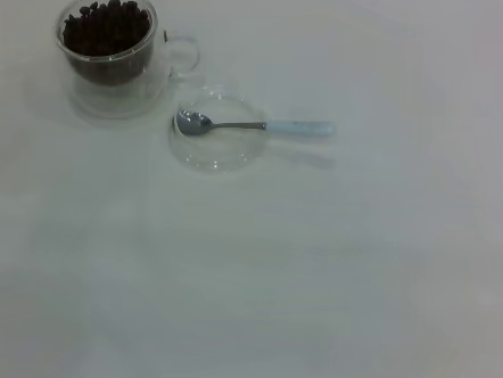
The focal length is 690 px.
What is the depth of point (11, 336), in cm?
51.6
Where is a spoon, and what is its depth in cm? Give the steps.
Pixel: (194, 124)
Endpoints: (176, 122), (331, 135)
Size in the image = √((331 - 176)² + (135 - 122)²) = 156 px
Physical size ≈ 13.4 cm
Distance from the camera = focal length × physical size / size in the image = 690 × 13.4 / 156 = 59.3 cm
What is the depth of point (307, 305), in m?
0.513
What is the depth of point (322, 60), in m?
0.637
